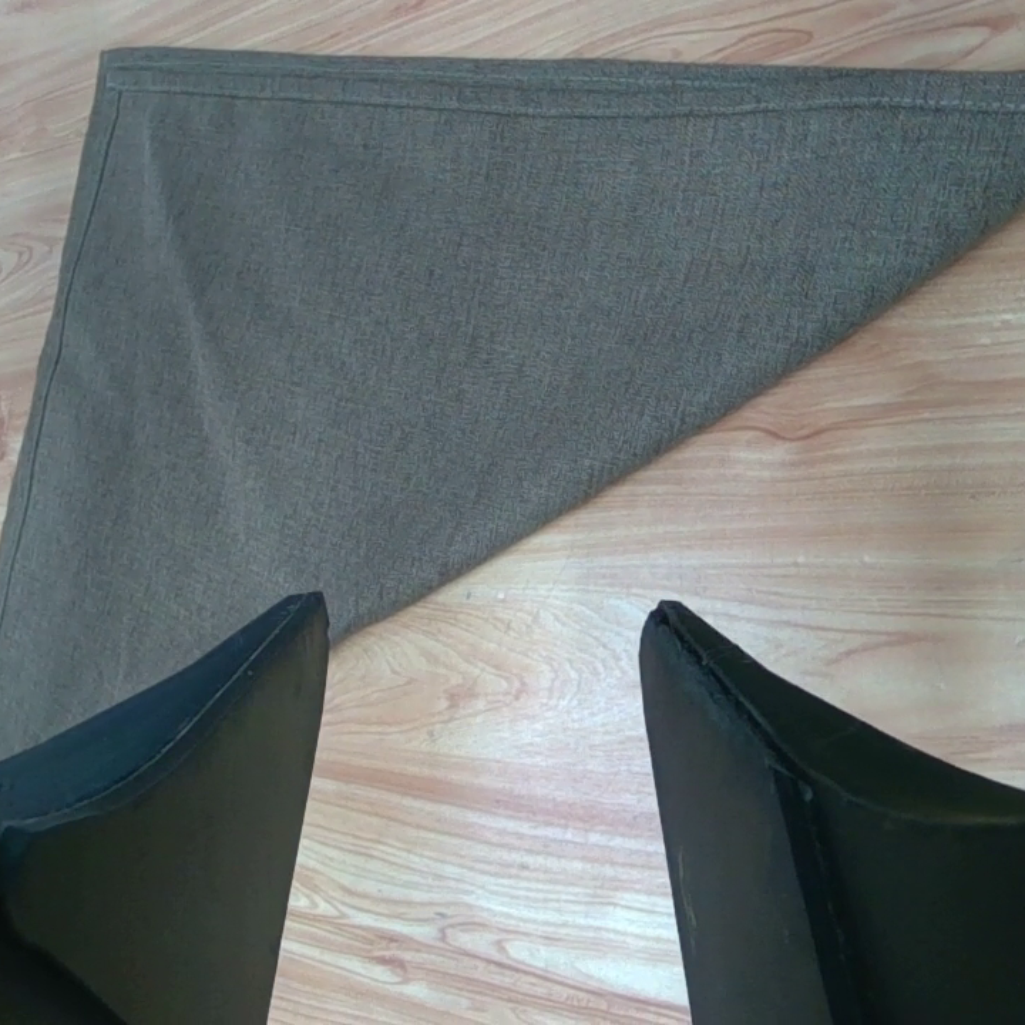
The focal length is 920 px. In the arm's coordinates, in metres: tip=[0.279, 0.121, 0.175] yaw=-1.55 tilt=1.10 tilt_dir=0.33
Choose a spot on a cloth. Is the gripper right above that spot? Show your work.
Cloth: pixel (446, 275)
Spot straight below the gripper: (751, 619)
Error right in the picture ~ -0.111 m
Error up in the picture ~ 0.134 m
Picture right, in the arm's axes = (cos(yaw), sin(yaw)) = (cos(-1.55), sin(-1.55)) = (0.021, -1.000)
Picture up, in the arm's axes = (-sin(yaw), cos(yaw)) = (1.000, 0.021)
Move = error right * picture right + error up * picture up = -0.111 * (0.021, -1.000) + 0.134 * (1.000, 0.021) = (0.132, 0.114) m
Target = tip + move = (0.279, 0.121) + (0.132, 0.114) = (0.411, 0.235) m
Distance to move = sqrt(0.132**2 + 0.114**2) = 0.174 m
Lined up (within 0.02 m)? 0.174 >= 0.02, so no
